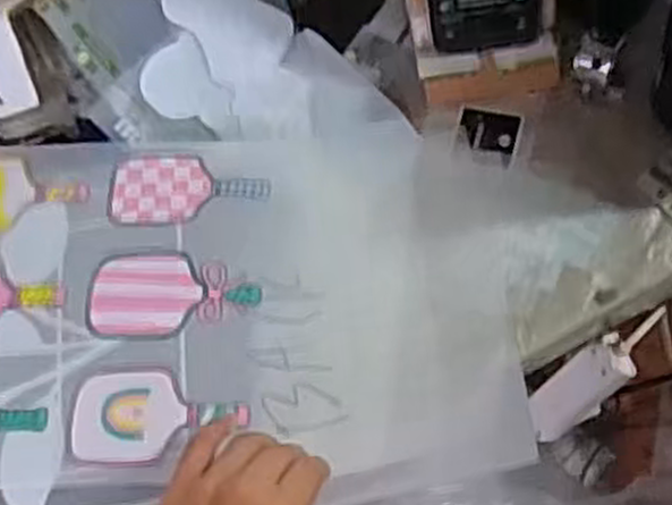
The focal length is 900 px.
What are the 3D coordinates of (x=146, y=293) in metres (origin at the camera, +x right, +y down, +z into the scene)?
(-0.131, 0.029, 0.667)

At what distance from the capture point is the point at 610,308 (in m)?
0.626

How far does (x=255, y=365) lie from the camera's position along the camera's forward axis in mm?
633

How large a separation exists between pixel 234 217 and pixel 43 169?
15.5 cm

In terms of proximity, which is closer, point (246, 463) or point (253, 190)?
point (246, 463)

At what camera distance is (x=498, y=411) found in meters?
0.615

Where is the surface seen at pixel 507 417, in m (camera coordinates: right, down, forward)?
(0.118, 0.114, 0.613)

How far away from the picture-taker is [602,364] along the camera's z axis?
0.696m

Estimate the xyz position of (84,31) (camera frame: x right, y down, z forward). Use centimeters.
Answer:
(-18.7, -16.7, 72.8)

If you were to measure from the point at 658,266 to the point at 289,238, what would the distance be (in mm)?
272

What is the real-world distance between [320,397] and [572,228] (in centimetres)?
22.1

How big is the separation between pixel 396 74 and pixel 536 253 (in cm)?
19.0

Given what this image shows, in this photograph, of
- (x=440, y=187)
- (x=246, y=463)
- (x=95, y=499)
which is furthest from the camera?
(x=440, y=187)

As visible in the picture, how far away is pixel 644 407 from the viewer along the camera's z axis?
1313 millimetres

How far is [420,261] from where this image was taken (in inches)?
26.19

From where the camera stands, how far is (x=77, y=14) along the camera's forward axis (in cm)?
73.4

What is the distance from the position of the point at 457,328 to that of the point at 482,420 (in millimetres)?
69

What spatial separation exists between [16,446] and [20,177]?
0.683 ft

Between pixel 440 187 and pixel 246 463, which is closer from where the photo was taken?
pixel 246 463

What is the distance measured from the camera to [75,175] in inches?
28.38

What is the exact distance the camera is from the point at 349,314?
65.3 cm

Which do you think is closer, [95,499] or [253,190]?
[95,499]

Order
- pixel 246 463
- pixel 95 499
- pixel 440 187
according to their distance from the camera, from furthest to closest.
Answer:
1. pixel 440 187
2. pixel 95 499
3. pixel 246 463
